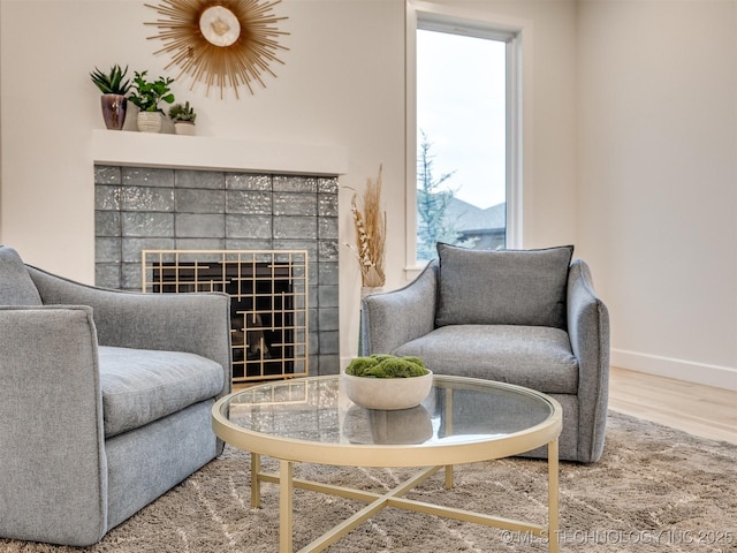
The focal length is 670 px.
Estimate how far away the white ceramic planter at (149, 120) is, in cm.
356.1
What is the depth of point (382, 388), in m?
1.556
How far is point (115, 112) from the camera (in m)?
3.467
